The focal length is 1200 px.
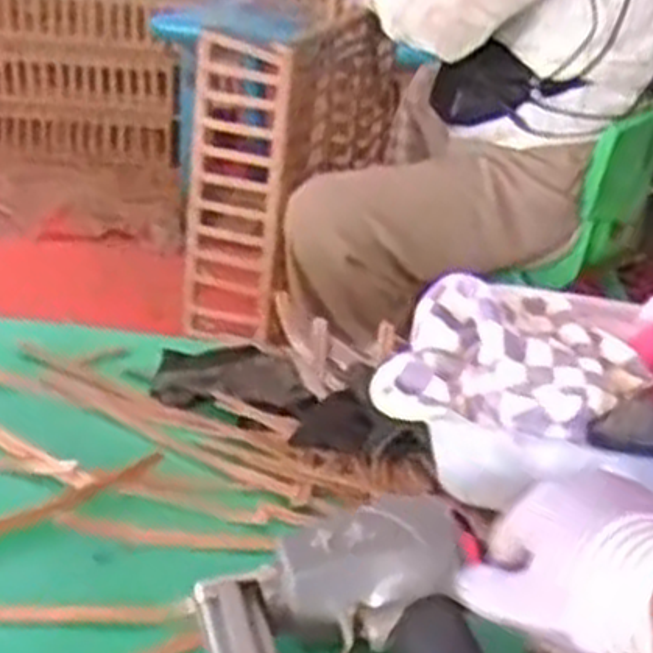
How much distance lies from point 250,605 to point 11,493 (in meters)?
0.235

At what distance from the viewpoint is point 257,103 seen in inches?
65.24

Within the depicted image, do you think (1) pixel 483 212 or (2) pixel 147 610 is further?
(1) pixel 483 212

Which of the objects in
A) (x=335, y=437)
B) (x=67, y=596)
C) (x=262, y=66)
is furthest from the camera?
(x=262, y=66)

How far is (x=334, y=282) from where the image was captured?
170.1 cm

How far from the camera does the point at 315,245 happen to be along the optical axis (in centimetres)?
167.4

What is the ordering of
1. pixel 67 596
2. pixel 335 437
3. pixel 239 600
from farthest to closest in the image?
pixel 335 437 > pixel 67 596 > pixel 239 600

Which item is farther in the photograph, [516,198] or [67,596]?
[516,198]

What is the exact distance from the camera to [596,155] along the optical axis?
1.707m

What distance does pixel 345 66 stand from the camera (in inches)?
79.15

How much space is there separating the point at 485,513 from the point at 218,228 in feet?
3.472

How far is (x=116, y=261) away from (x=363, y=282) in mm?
964

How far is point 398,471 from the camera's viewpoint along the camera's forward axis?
803mm

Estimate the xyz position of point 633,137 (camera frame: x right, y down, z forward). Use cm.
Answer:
(44.7, -27.3, 175.5)

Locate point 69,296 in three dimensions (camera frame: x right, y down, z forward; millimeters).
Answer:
(-511, -57, 2442)

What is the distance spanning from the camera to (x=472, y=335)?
774 mm

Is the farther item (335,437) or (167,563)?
(335,437)

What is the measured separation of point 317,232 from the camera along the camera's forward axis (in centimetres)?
165.8

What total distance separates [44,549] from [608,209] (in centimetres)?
141.0

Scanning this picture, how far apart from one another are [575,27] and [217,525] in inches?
45.01

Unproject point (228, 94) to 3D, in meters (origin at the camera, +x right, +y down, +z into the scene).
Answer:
(-0.132, -0.312, 1.670)

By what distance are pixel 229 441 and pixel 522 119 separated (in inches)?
40.49

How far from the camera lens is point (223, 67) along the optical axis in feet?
5.459
